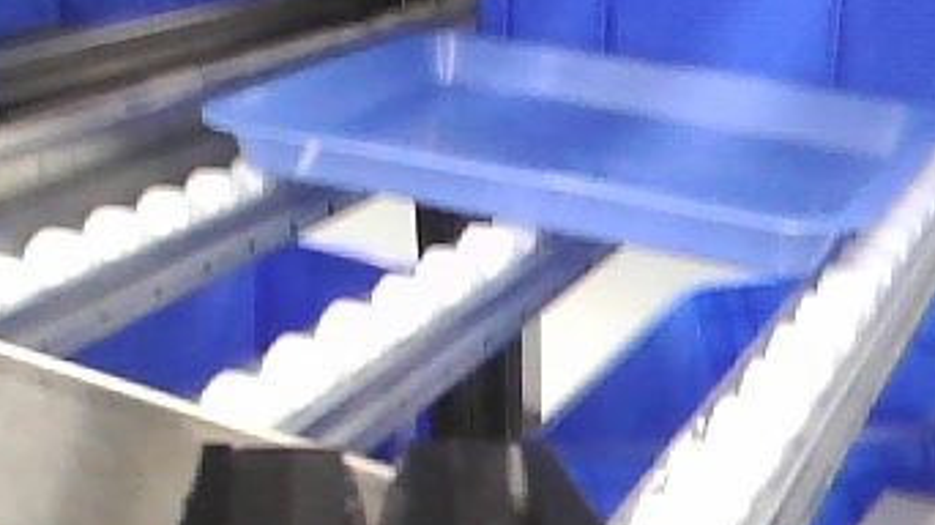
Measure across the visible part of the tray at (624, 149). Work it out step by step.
Actual span ≈ 33.0 cm
Edges: (258, 85), (893, 197)
Span in the image = √((893 - 258)² + (197 - 85)²) = 645 px
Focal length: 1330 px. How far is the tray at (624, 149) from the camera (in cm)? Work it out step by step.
Distance from the camera = focal length · actual span / span in the image = 1330 · 33.0 / 645 = 68.0 cm
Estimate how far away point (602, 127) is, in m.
0.732
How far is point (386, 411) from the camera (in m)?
0.497
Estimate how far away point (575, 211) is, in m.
0.578
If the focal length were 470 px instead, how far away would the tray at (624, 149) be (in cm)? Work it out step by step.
Distance from the camera = focal length · actual span / span in the image = 470 · 33.0 / 645 = 24.0 cm
